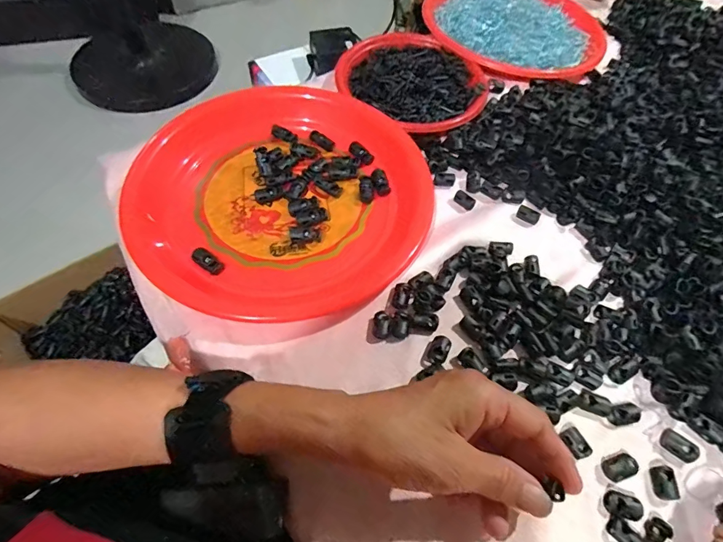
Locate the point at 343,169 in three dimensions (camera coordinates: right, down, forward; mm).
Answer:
(-17, -96, 396)

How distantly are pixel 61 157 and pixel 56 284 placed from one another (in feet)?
2.166

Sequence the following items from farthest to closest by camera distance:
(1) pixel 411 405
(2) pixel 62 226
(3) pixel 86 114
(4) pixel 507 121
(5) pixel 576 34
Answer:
(2) pixel 62 226 > (3) pixel 86 114 > (5) pixel 576 34 > (4) pixel 507 121 > (1) pixel 411 405

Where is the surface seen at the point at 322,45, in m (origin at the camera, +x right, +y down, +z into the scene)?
(-0.066, -0.381, 0.707)

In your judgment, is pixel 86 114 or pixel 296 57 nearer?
pixel 296 57

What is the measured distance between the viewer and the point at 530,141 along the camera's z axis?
39.5 cm

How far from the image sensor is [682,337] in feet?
1.000

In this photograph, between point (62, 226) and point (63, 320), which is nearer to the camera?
point (63, 320)

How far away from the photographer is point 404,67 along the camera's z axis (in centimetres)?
44.8

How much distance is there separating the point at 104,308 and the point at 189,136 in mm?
448

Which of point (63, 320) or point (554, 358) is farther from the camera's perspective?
point (63, 320)

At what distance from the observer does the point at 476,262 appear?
1.158 feet

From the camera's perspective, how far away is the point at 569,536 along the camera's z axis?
0.850ft

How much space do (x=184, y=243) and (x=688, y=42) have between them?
1.957 ft

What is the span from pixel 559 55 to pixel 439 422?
46.3 centimetres

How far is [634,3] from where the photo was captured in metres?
0.581

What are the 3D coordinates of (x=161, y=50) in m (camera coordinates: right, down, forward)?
(-0.577, -0.639, 1.209)

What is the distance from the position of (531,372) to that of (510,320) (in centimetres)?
4.1

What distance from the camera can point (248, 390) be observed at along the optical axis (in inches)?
9.28

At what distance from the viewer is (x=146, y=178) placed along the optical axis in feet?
1.194

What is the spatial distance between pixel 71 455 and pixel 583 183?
1.420 feet

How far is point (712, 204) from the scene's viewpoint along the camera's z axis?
14.47 inches

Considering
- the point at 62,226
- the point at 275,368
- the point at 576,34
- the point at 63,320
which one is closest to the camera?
the point at 275,368
